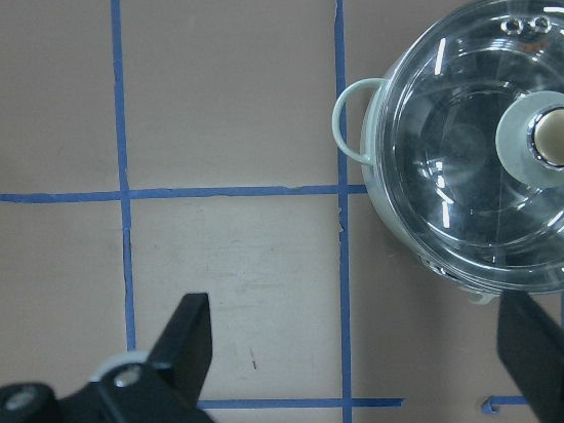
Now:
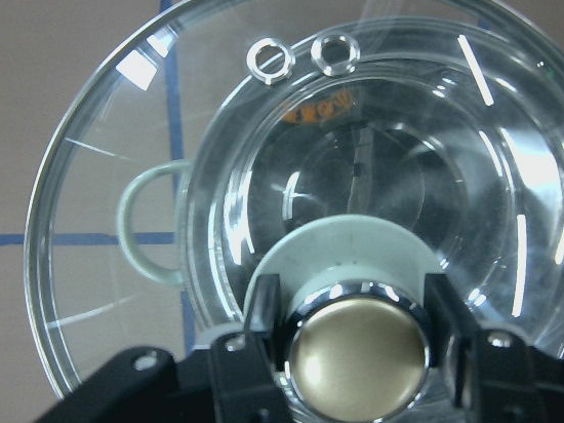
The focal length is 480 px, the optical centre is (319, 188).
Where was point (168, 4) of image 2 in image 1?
[340, 19]
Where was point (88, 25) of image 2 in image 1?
[284, 35]
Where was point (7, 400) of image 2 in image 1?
hidden
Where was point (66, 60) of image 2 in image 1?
[267, 59]
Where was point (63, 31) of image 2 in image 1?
[266, 39]
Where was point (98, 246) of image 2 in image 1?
[287, 192]
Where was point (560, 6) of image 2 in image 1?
out of view
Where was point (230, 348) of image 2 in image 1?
on the gripper
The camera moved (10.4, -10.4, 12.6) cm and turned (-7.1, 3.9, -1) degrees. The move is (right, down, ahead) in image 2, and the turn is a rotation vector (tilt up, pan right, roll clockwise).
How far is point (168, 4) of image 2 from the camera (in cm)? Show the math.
In image 1: (340, 19)
Lens distortion: small
Without the rotation = (340, 19) rotated by (7.1, -3.9, 1) degrees = (311, -51)
Shift in x = 311 - 168 = 143 px
Pixels from centre = 311 - 319 = -8 px
Depth = (focal length × move right - pixels from centre × move ahead) / shift = (480 × 10.4 - (-8) × 12.6) / 143 = (4992 - (-100.8)) / 143 = 5092.8 / 143 = 35.6 cm
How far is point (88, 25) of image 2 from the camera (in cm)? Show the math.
In image 1: (284, 35)
Lens distortion: small
Without the rotation = (284, 35) rotated by (7.1, -3.9, 1) degrees = (252, -36)
Shift in x = 252 - 88 = 164 px
Pixels from centre = 252 - 319 = -67 px
Depth = (focal length × move right - pixels from centre × move ahead) / shift = (480 × 10.4 - (-67) × 12.6) / 164 = (4992 - (-844.2)) / 164 = 5836.2 / 164 = 35.6 cm
